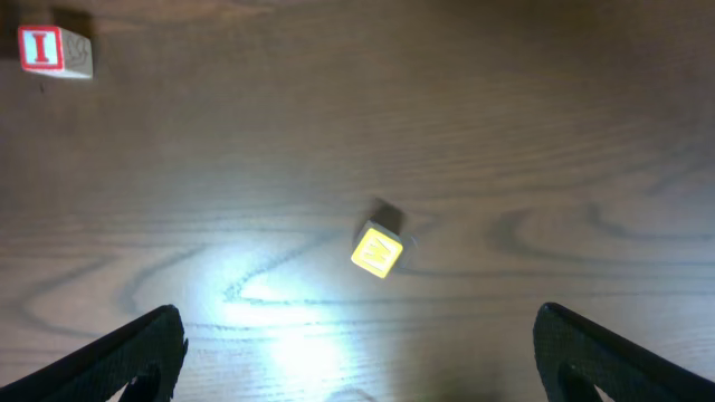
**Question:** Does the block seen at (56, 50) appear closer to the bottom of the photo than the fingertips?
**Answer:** no

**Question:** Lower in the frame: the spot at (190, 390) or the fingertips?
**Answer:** the spot at (190, 390)

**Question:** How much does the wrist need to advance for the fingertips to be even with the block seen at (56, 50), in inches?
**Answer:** approx. 8 in

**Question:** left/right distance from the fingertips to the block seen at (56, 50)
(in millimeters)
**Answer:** 212 mm left

